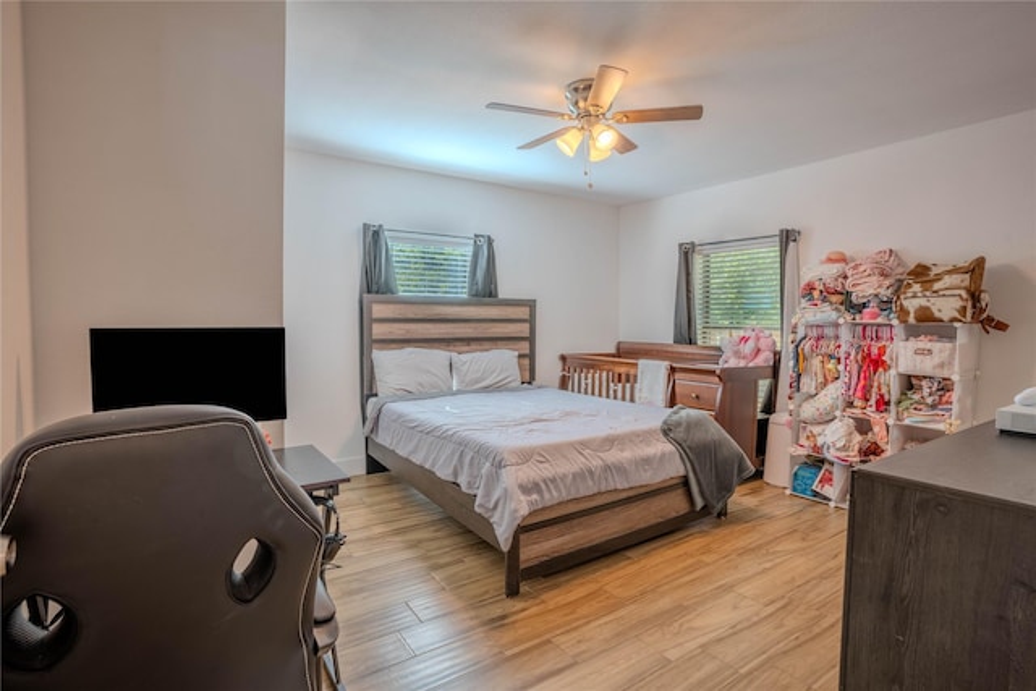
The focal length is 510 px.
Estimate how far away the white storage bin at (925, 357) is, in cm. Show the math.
Opposite edges: (895, 356), (956, 359)
True span ≈ 38.7 cm
Apparent span = √((956 − 895)² + (359 − 356)²) = 61 px
Depth = focal length × true span ÷ apparent span = 510 × 38.7 ÷ 61 = 323.6 cm
